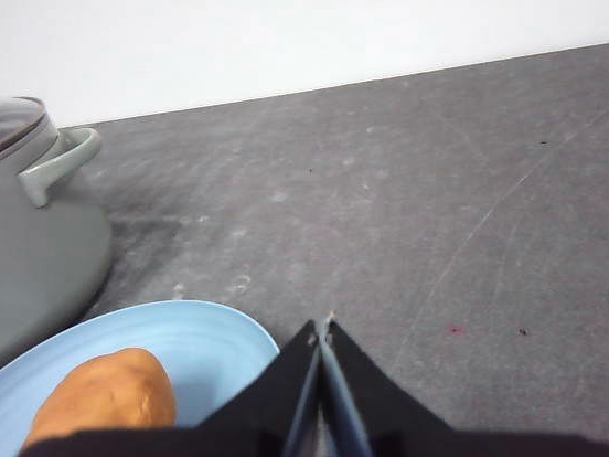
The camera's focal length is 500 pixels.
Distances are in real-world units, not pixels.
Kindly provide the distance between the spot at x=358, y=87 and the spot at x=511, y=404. I get 55.1 centimeters.
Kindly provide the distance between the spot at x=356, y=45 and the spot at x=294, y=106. I get 12.4 centimeters.
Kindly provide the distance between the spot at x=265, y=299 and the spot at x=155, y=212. I get 20.8 centimeters.
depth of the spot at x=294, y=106 I'd say 69.9 centimeters.
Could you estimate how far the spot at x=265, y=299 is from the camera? About 34.8 centimeters.
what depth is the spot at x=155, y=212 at Roughly 50.3 centimeters.
